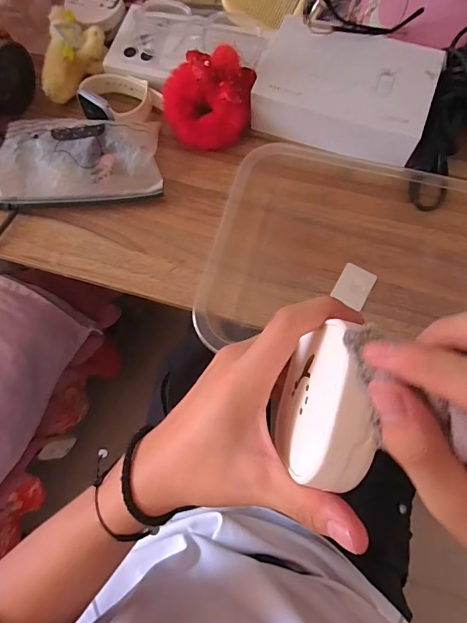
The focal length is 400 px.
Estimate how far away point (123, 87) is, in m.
0.401
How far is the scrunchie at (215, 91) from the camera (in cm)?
39.5
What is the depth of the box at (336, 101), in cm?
40.0
